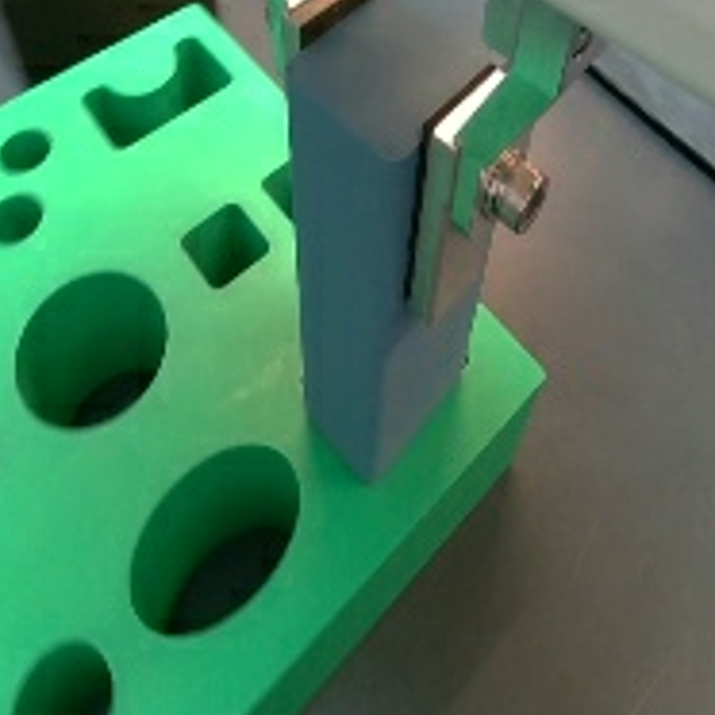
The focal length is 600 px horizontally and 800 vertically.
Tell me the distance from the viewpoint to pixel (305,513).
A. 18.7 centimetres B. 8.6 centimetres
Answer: A.
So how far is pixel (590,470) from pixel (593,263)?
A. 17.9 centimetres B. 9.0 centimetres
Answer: B.
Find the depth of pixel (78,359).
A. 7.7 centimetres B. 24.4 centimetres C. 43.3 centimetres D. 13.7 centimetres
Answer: B.
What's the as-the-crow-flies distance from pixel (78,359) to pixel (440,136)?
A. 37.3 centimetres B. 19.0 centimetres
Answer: B.
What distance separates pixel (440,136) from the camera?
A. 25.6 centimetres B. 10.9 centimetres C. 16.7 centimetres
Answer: B.
